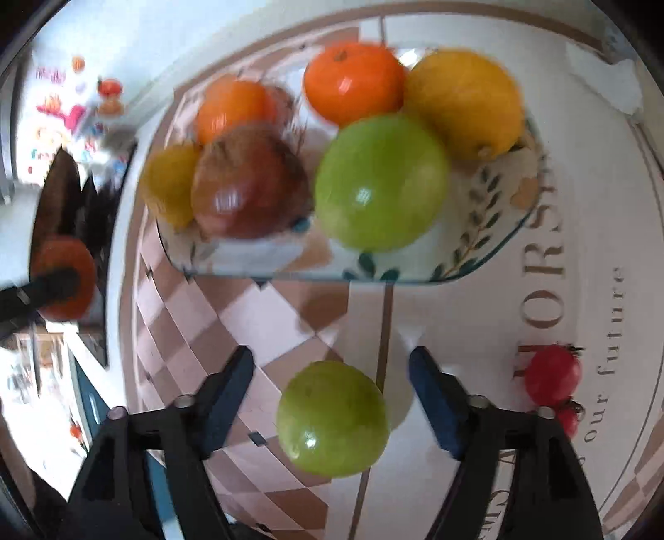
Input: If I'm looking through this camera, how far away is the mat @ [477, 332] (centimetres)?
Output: 11.4 centimetres.
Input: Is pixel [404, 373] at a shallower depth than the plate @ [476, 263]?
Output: no
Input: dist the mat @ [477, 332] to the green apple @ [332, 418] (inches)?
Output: It's about 3.3 inches.
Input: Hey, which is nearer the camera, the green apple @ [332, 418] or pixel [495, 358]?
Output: The green apple @ [332, 418] is nearer.
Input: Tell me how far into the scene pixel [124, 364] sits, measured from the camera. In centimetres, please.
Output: Depth: 25.7 centimetres.
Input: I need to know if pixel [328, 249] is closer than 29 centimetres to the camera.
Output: yes
